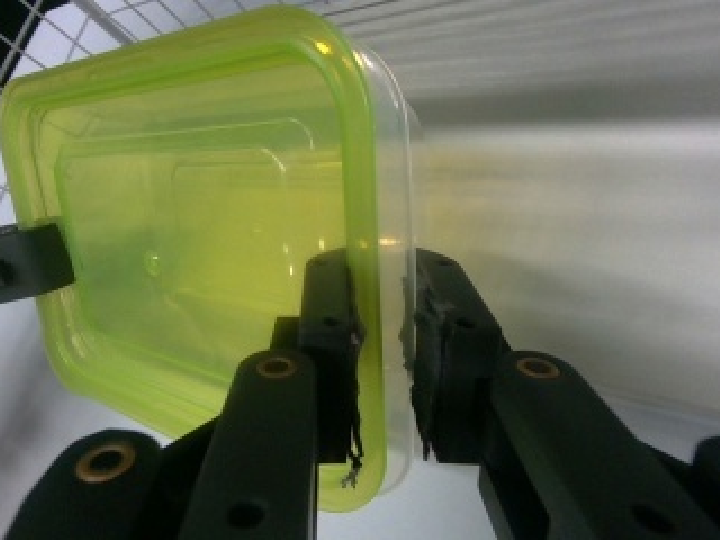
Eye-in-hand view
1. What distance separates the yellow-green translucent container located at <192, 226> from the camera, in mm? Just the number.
179
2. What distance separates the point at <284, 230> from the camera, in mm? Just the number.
166
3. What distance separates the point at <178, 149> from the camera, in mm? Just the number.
172
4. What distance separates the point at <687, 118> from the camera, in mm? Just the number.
144
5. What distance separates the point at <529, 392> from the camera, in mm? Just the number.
67
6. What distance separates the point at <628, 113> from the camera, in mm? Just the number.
152
